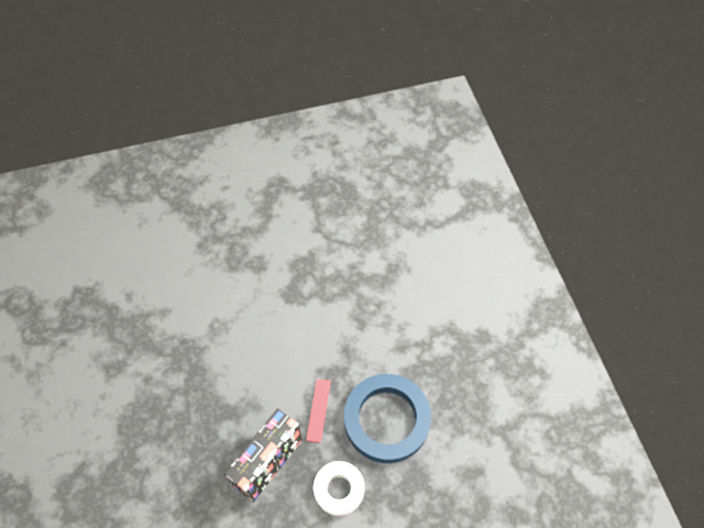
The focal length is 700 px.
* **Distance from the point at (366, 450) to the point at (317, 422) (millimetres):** 79mm
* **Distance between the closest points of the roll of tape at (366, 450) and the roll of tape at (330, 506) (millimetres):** 22mm
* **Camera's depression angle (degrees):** 61°
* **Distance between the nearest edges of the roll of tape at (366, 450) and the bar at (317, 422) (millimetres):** 26mm
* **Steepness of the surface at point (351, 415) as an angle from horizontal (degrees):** 0°
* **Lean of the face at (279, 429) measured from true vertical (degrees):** 90°
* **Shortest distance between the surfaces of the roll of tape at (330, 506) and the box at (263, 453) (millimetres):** 46mm
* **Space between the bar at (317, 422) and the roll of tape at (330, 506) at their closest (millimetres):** 34mm
